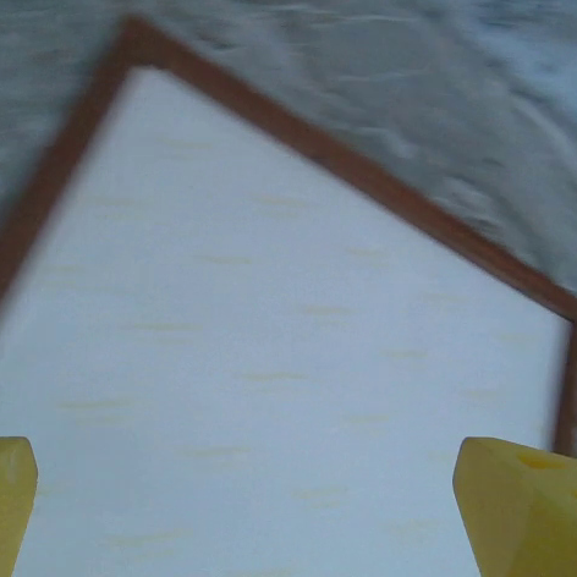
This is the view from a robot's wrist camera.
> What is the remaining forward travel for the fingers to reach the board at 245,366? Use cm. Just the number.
13
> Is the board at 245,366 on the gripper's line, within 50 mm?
no
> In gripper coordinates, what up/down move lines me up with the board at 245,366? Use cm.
7 down
